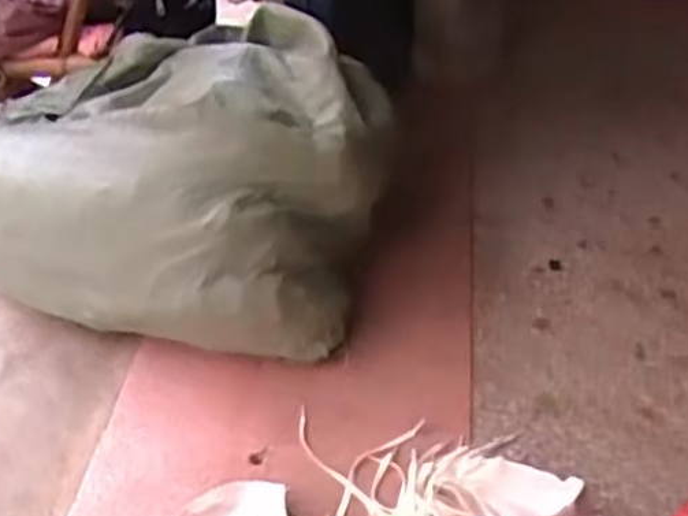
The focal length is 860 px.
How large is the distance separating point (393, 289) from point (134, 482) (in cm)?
46.5

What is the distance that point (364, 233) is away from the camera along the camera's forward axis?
4.309ft

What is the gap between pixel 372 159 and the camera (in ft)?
4.129

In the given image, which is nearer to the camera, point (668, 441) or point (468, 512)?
point (468, 512)

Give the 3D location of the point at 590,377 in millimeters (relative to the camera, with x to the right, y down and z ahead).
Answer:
(366, 177, 1265)

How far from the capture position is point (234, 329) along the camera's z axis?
1.240 m

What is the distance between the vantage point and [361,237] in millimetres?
1314

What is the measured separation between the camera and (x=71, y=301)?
1293 mm

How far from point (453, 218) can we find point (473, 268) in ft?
0.301

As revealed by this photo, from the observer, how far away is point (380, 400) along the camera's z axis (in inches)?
48.06

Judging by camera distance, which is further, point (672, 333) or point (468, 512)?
point (672, 333)

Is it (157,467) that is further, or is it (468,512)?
(157,467)

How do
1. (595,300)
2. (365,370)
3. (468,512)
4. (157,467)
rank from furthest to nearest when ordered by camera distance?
(595,300) → (365,370) → (157,467) → (468,512)

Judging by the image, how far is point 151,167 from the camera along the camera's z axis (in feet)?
3.957

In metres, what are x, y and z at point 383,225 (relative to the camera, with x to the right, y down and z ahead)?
(0.062, -0.051, 1.331)

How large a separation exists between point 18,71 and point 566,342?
112.7 centimetres

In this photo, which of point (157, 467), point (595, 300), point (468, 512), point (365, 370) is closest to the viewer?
point (468, 512)

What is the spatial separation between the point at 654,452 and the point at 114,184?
2.718 feet

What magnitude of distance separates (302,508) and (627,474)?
42.7 centimetres

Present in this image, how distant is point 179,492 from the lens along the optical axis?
1.123m

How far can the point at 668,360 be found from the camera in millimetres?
1309

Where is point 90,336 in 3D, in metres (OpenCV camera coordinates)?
(-0.407, 0.126, 1.403)

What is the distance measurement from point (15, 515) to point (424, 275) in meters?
0.673
